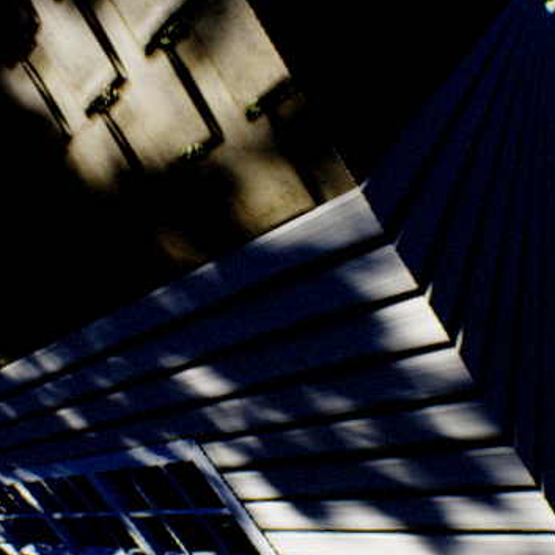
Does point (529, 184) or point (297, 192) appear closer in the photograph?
point (297, 192)

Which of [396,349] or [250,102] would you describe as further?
[396,349]

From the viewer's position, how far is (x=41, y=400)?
251 centimetres

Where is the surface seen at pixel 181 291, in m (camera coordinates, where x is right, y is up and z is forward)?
(-0.34, -0.05, 1.70)

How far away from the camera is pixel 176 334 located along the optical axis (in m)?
1.82

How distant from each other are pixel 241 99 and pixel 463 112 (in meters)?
1.51

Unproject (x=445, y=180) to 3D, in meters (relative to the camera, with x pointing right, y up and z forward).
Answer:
(0.58, 0.35, 1.85)

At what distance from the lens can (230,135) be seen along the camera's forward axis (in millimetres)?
1337

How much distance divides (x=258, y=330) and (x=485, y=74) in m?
2.49

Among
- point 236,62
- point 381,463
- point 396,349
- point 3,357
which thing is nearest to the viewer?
point 236,62

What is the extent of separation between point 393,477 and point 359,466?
11 cm

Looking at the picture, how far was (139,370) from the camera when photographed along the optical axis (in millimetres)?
2023

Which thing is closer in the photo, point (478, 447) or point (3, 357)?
point (478, 447)

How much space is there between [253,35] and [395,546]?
175 cm

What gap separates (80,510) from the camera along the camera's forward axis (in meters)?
9.05

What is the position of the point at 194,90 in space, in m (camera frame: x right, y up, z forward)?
(-0.23, 0.50, 1.31)

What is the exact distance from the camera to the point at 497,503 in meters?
1.59

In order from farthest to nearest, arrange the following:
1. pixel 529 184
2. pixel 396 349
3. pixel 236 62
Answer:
pixel 529 184
pixel 396 349
pixel 236 62

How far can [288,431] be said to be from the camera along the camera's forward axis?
182 centimetres

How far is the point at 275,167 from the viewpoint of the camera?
52.5 inches

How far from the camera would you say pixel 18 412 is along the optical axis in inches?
107

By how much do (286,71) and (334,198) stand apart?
13.1 inches

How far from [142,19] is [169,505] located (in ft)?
25.1
